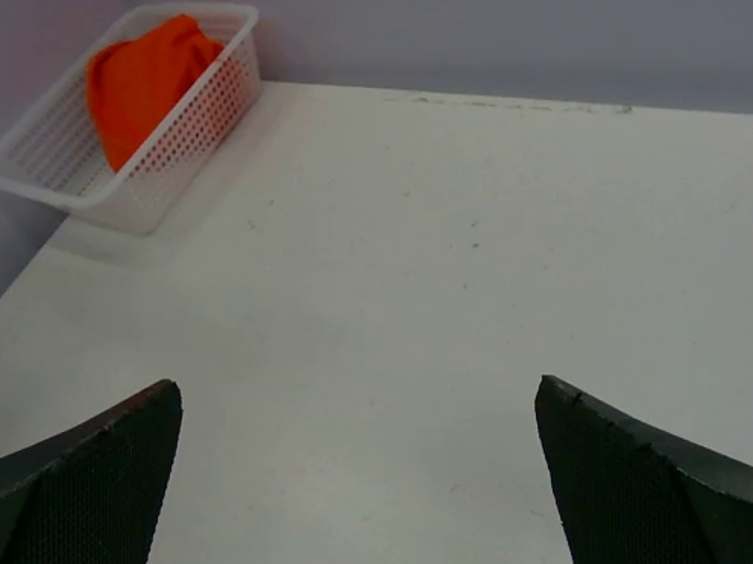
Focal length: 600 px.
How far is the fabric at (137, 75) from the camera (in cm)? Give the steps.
True size: about 19.0 cm
Endpoints: (94, 126), (189, 16)
Apparent size = sqrt((189 - 94)^2 + (126 - 16)^2) = 145 px
Distance = focal length * true size / apparent size = 600 * 19.0 / 145 = 78.6 cm
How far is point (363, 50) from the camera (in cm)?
73.4
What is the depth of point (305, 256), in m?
0.633
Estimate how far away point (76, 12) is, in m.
0.813
